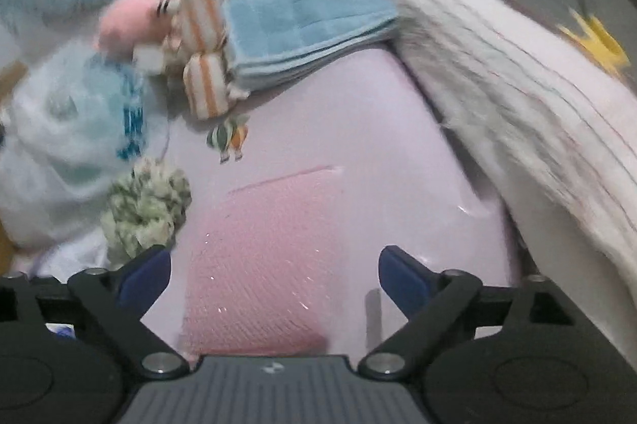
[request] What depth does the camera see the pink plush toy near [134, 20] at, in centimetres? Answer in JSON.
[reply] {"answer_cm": 35.8}
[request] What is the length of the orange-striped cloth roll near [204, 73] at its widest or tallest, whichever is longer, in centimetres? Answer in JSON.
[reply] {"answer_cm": 5.6}
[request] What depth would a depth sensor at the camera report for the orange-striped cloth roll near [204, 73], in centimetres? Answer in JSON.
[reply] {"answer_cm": 31.9}
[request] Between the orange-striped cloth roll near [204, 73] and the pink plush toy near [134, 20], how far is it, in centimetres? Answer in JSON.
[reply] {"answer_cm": 11.8}
